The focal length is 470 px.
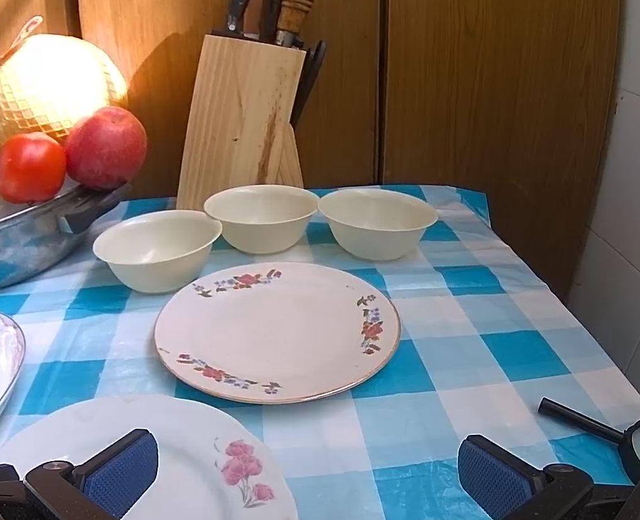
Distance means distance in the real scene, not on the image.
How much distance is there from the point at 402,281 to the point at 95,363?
0.860 feet

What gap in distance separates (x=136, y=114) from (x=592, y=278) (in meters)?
0.735

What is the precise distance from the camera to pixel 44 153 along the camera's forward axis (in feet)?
1.147

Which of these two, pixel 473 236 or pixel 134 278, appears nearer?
pixel 134 278

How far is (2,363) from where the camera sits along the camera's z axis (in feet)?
0.887

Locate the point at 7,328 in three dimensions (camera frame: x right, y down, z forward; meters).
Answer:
(-0.229, 0.042, 0.284)

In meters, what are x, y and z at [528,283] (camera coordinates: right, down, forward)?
(0.199, 0.018, 0.416)

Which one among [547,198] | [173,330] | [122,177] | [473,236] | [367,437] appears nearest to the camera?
[367,437]

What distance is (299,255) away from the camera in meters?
0.454

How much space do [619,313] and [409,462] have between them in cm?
57.5

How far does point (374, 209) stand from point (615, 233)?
43.1 centimetres

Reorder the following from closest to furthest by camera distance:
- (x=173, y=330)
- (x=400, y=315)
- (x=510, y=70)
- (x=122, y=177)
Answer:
(x=173, y=330) → (x=400, y=315) → (x=122, y=177) → (x=510, y=70)

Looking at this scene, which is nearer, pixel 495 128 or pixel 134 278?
pixel 134 278

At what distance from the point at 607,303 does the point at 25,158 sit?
0.795 meters

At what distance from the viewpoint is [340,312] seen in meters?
0.353

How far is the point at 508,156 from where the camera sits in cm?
62.4

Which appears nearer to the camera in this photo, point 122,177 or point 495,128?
point 122,177

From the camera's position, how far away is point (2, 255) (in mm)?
364

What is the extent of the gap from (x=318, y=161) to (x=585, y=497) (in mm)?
569

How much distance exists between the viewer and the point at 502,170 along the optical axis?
24.99 inches

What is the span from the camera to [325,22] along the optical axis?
523mm

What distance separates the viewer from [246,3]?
18.17 inches

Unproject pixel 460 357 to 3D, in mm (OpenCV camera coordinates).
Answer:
(100, 67, 317)
